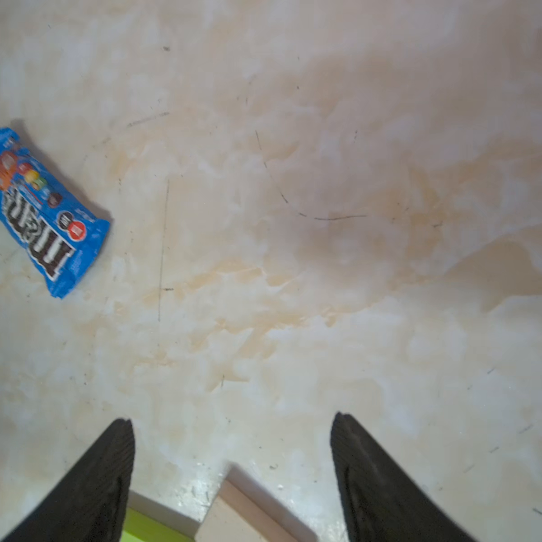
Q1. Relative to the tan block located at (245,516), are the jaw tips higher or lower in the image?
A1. higher

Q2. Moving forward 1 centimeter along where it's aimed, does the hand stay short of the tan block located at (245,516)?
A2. yes

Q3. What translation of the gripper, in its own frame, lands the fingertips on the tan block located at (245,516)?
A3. 0.007 m right, 0.107 m down and 0.030 m forward

